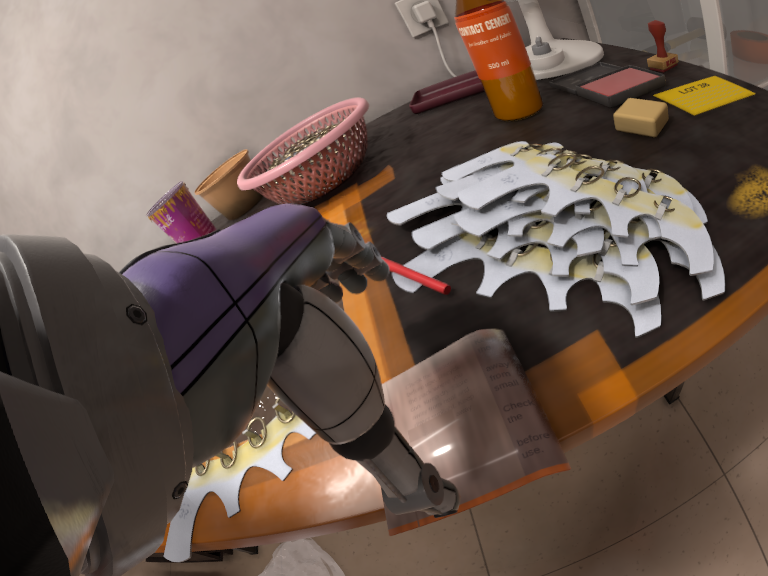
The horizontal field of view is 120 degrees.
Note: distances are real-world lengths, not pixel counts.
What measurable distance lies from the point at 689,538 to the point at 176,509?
95.2 cm

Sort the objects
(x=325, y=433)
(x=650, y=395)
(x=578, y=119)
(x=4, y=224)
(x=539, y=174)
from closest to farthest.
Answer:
(x=325, y=433) → (x=650, y=395) → (x=539, y=174) → (x=578, y=119) → (x=4, y=224)

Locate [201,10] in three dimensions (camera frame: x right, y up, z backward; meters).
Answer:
(-0.357, 0.542, -0.512)

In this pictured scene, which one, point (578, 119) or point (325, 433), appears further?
point (578, 119)

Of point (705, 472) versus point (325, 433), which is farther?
point (705, 472)

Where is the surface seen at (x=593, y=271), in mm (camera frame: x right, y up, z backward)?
(141, 11, -220)

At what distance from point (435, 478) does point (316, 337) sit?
0.240 ft

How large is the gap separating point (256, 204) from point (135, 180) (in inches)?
13.56

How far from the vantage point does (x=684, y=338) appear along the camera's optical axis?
158mm

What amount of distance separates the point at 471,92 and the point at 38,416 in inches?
25.74

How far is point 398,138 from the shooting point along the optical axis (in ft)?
1.830

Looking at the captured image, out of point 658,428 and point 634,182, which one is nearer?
point 634,182

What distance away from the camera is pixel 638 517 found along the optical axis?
0.566 m

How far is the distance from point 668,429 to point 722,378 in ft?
0.697

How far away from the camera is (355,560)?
31.52 inches

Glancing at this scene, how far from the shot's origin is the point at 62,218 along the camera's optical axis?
0.698 m

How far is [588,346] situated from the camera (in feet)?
0.623

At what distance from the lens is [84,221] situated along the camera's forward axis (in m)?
0.721

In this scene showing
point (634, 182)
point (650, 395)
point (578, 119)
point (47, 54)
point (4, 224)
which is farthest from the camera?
point (4, 224)

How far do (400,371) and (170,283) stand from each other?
20.0cm

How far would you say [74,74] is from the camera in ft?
1.657

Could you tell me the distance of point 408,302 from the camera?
28.9 centimetres

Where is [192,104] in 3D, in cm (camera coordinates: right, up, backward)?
(-39.9, 38.3, -62.9)
